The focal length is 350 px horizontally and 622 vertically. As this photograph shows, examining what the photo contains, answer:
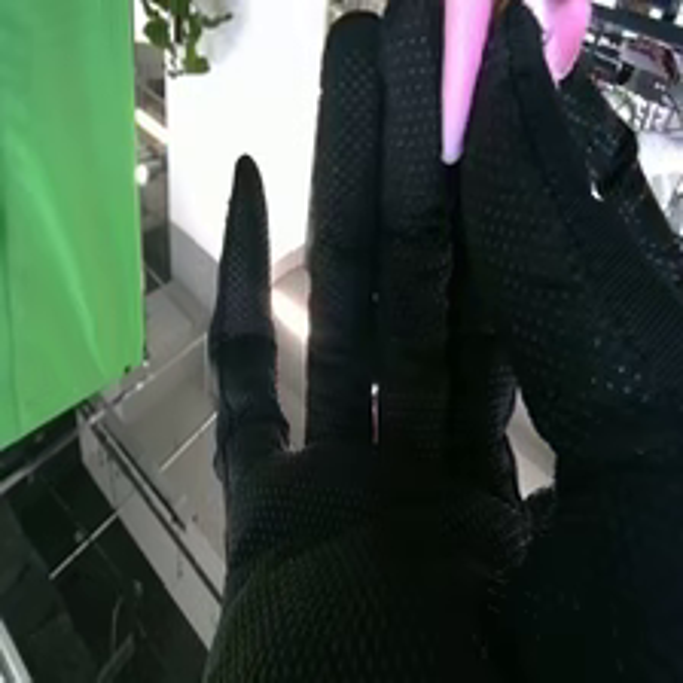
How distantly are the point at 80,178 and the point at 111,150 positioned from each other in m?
0.10

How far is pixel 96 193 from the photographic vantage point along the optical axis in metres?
1.18

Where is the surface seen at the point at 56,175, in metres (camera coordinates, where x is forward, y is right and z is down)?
(1.081, -0.914, -0.292)

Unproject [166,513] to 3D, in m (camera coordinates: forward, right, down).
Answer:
(2.555, -1.334, 0.734)

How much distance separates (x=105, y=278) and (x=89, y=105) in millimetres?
369

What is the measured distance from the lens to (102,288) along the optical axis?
1290 mm

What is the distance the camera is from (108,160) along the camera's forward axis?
1.17m

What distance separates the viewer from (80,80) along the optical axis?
1.04 metres

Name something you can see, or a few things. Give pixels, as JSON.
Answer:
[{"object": "pink flower", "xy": [464, 77]}]

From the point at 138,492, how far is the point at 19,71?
209.2 cm

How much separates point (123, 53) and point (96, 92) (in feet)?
0.36

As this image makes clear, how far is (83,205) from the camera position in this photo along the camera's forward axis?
3.815 feet

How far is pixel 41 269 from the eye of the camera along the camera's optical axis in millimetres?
1134

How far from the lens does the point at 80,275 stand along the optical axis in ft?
4.02

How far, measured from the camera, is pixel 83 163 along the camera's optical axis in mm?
1122
